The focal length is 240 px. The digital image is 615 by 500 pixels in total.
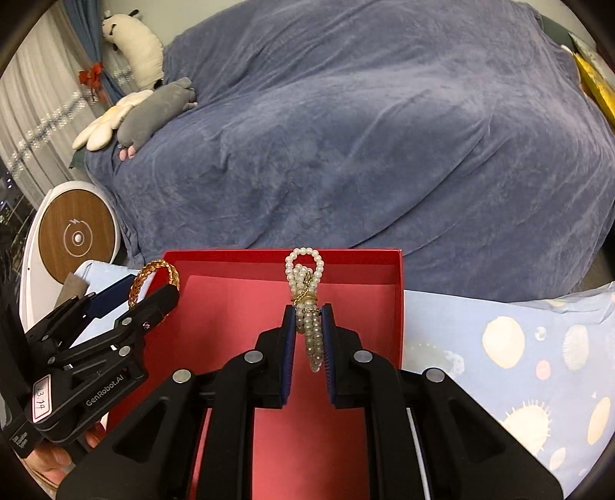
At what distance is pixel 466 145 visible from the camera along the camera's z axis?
401 mm

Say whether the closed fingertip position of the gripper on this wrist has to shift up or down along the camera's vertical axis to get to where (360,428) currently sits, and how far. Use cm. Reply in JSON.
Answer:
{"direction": "down", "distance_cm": 9.3}

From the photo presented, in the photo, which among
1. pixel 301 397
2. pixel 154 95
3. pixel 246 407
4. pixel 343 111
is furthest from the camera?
pixel 154 95

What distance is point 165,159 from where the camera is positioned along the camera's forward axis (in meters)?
0.659

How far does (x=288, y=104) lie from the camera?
0.537 m

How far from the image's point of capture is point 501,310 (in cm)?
15.2

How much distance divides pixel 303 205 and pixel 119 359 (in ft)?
1.927

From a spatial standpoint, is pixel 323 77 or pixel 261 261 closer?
pixel 261 261

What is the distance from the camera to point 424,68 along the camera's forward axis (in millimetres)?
509

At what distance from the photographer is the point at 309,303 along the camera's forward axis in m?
0.124

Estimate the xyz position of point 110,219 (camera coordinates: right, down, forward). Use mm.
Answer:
(-970, -150, 857)

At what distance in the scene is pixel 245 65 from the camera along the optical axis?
0.735 meters

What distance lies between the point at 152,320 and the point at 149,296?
0.017 meters

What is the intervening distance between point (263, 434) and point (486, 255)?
65.4 cm

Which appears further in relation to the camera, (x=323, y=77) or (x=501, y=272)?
(x=323, y=77)

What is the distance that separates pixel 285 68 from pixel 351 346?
926mm

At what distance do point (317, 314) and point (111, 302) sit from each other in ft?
0.552

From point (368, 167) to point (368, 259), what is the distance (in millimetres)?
400

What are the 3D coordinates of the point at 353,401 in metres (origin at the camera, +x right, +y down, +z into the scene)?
(0.015, 0.049, 0.064)

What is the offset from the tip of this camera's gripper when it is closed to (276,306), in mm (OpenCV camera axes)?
(-29, 16, 83)

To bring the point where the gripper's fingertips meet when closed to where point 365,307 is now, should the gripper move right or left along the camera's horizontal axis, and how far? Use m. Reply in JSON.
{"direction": "right", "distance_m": 0.047}

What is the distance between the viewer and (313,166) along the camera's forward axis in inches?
21.69

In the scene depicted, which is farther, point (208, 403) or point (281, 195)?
point (281, 195)

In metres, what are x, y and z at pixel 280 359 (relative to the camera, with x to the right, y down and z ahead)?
(-0.010, 0.039, 0.078)

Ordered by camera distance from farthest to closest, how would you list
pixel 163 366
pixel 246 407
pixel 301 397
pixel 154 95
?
1. pixel 154 95
2. pixel 163 366
3. pixel 301 397
4. pixel 246 407

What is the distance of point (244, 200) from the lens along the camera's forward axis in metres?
0.683

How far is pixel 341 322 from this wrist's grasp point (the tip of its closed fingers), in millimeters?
68
